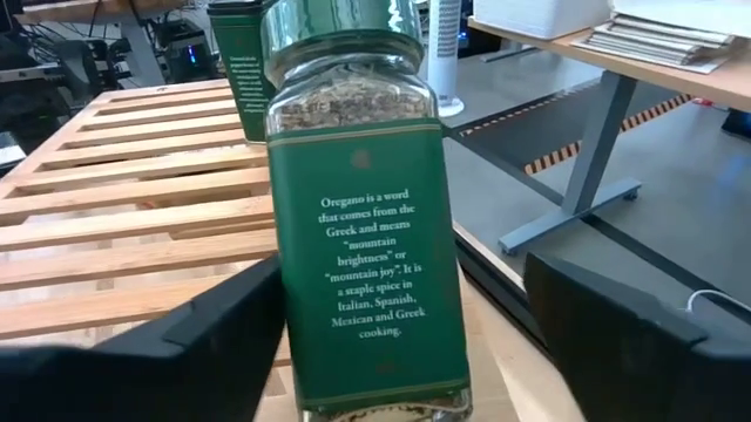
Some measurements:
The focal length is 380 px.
Question: is the gripper right of the green oregano jar
Answer in JSON.
Answer: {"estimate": true}

Question: In the gripper frame, how far must I translate up or down so I'm aligned with the green oregano jar? I need it in centimetres. Answer in JSON. Use signs: + is down.
Answer: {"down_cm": -2.5}

